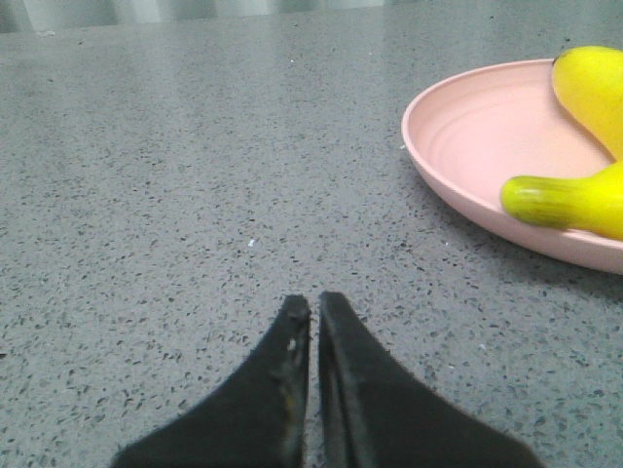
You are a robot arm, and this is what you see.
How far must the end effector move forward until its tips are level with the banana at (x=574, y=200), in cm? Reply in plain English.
For the fingertips to be even with the banana at (x=574, y=200), the arm must advance 5.4 centimetres.
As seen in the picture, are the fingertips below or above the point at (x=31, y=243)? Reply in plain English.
In the picture, the fingertips are below the point at (x=31, y=243).
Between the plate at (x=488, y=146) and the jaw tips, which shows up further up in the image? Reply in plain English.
In the image, the plate at (x=488, y=146) appears further up.
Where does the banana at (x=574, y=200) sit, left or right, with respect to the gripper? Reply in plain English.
In the photo, the banana at (x=574, y=200) is found to the right of the gripper.
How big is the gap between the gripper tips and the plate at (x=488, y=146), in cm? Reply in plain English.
Straight-line range from the fingertips to the plate at (x=488, y=146): 20.1 centimetres.
